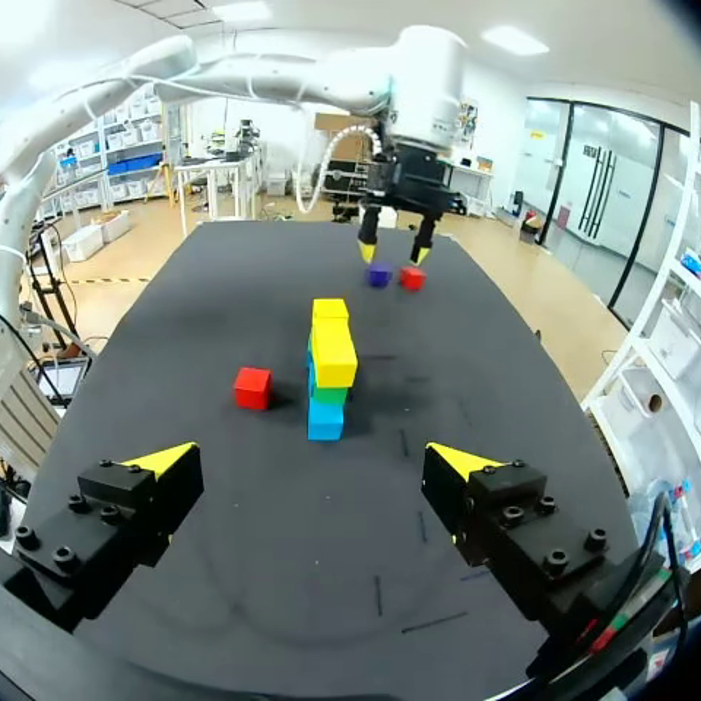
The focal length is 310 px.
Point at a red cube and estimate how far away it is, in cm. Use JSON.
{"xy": [253, 383], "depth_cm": 29.6}
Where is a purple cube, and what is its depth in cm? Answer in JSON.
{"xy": [377, 273], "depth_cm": 50.7}
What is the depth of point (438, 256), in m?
0.651
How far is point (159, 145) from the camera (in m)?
3.197
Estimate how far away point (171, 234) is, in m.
2.617
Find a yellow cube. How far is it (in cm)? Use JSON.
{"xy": [332, 343], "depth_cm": 25.9}
